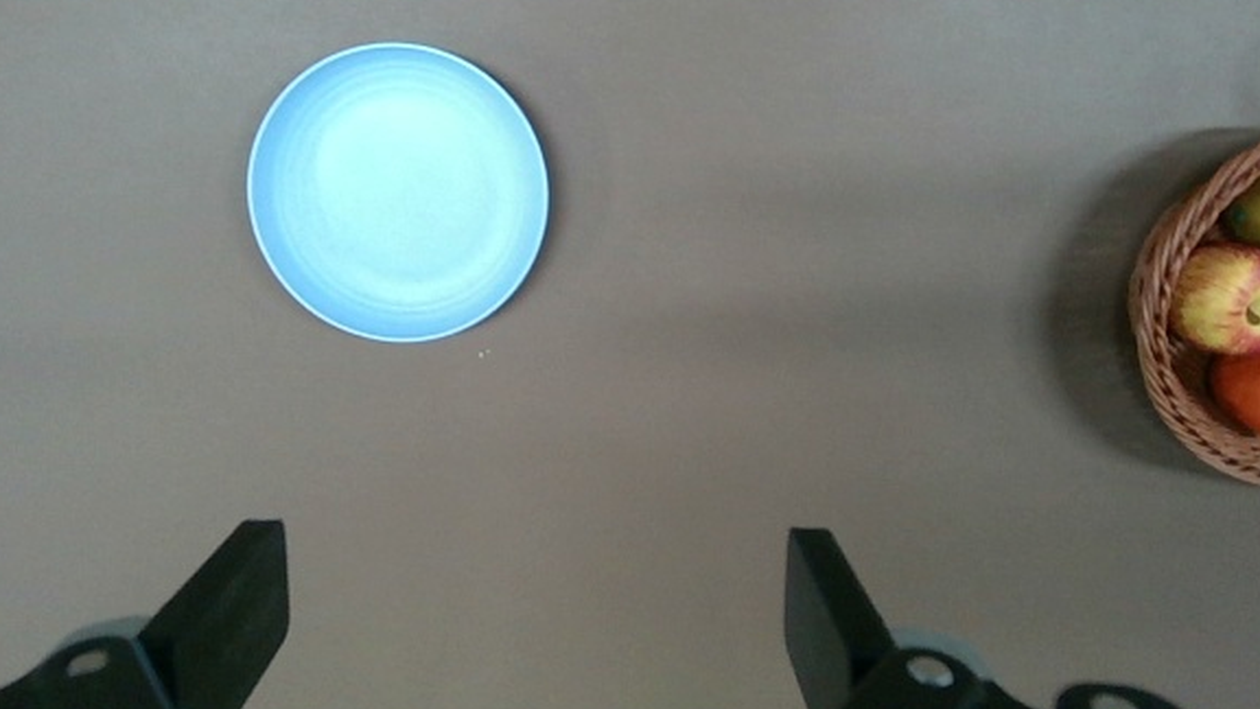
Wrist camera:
> Tell me how wide the blue plate is.
A. 20.1 centimeters B. 38.2 centimeters C. 10.6 centimeters D. 5.6 centimeters
A
> Range to the apple?
A. 51.5 centimeters B. 103.0 centimeters C. 25.7 centimeters
A
